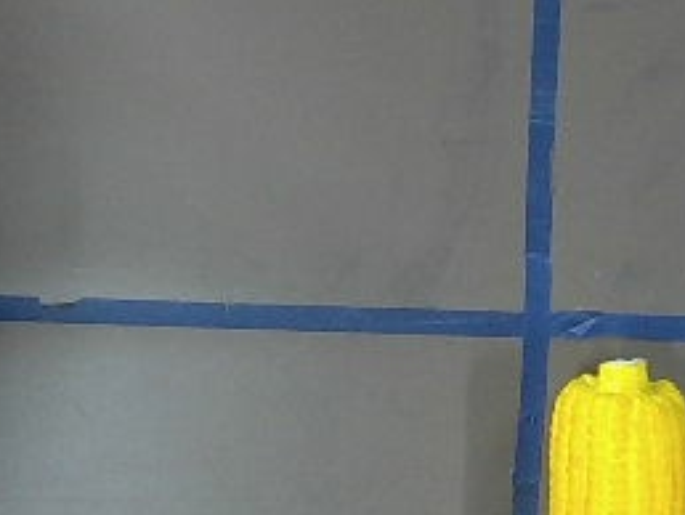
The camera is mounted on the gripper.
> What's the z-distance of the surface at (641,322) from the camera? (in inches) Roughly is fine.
18 inches
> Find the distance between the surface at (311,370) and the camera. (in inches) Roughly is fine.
18 inches
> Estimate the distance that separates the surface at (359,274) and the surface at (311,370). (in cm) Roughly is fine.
4 centimetres
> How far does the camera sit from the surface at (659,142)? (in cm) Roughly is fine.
45 centimetres
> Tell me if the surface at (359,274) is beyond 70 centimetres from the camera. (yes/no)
no
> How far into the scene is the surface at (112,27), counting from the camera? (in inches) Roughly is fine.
18 inches
